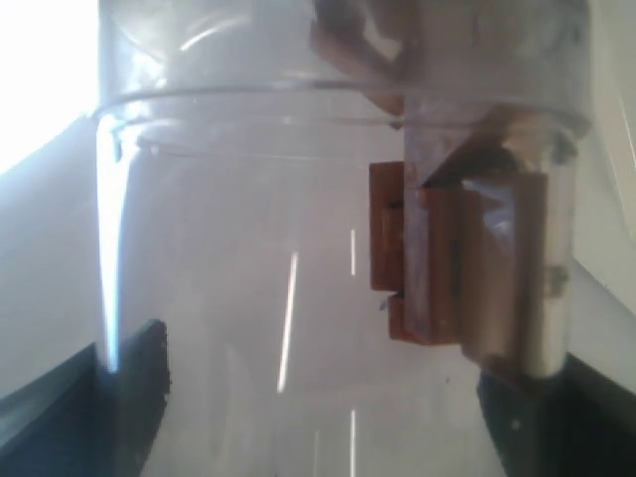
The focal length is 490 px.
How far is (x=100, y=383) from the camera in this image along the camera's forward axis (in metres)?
0.085

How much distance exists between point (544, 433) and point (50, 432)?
0.260 feet

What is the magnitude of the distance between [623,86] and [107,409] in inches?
13.01

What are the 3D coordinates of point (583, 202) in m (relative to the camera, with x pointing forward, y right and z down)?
(0.413, 0.223, -0.012)

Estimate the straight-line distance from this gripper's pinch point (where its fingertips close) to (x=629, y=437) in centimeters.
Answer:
6.6

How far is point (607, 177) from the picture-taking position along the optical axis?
36.9 cm

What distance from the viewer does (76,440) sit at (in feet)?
0.240

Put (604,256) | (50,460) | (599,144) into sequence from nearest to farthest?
(50,460)
(599,144)
(604,256)

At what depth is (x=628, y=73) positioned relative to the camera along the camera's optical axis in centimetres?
29.3

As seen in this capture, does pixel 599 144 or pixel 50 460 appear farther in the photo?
pixel 599 144

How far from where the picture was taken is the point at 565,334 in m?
0.444

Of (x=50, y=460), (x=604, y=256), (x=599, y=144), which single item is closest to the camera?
(x=50, y=460)

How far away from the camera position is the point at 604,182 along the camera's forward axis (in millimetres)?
376

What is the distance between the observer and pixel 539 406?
0.286 feet

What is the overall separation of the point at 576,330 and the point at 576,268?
0.060 metres

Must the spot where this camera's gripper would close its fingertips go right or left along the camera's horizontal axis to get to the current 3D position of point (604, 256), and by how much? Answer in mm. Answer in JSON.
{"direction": "right", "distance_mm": 251}

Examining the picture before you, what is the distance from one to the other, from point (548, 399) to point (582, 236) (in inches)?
16.14

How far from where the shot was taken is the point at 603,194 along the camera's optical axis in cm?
38.7

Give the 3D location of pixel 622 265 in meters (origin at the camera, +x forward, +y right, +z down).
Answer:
(0.420, 0.260, 0.042)

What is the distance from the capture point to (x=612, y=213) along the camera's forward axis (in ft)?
1.283

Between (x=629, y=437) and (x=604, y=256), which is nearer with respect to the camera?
(x=629, y=437)

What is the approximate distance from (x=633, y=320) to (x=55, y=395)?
0.496 metres

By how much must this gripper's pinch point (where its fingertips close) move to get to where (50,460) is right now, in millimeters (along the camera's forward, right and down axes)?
(-54, -37, 1)

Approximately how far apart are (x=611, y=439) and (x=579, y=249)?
1.443ft

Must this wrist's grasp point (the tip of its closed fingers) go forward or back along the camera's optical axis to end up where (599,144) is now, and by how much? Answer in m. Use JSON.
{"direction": "forward", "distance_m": 0.231}

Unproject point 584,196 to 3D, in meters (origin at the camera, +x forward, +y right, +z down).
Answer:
(0.407, 0.221, -0.017)
